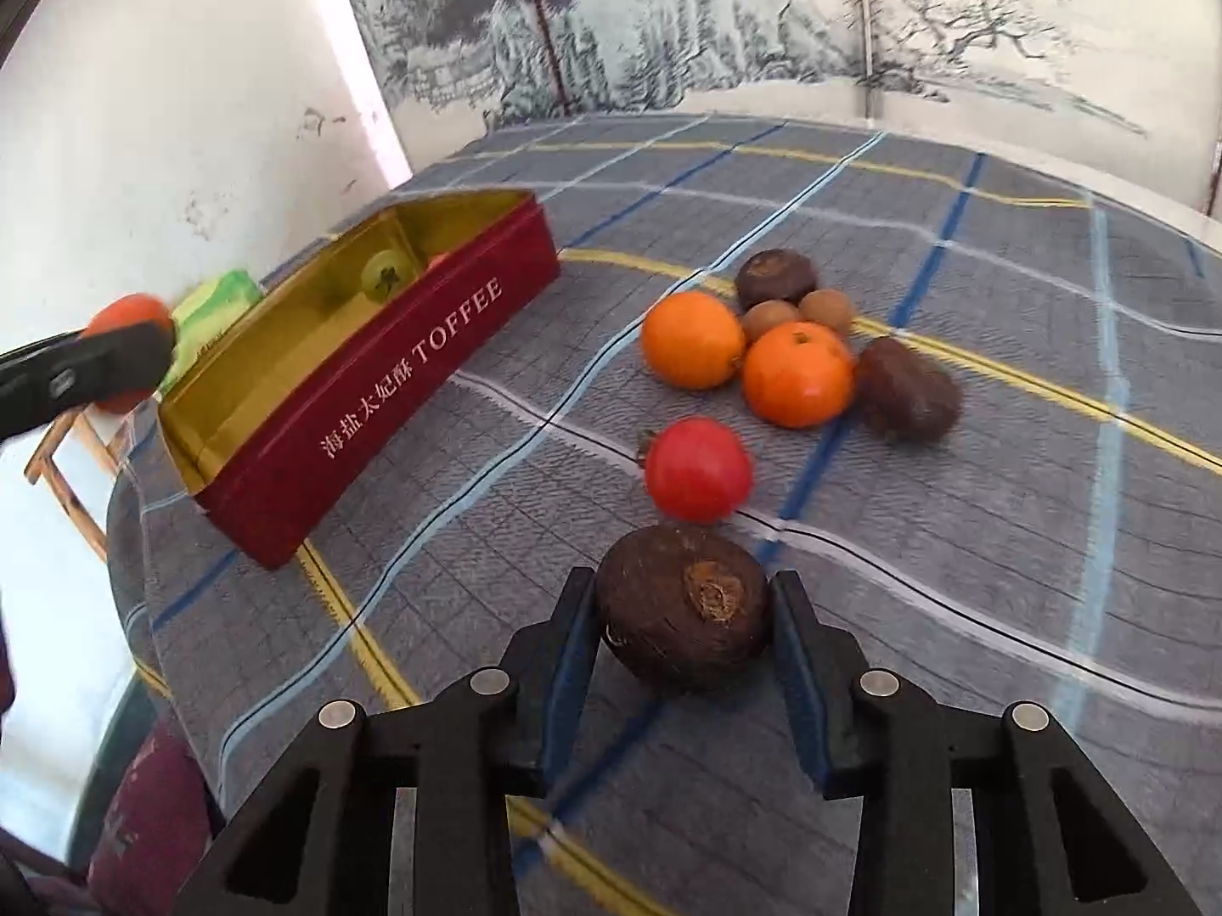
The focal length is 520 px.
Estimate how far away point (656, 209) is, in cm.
33.2
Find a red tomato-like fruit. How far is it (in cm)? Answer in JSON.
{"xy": [701, 474], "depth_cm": 15.0}
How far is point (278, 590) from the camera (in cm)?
16.3
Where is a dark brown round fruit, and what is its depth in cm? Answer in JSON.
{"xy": [681, 597], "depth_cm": 10.2}
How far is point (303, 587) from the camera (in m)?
0.16
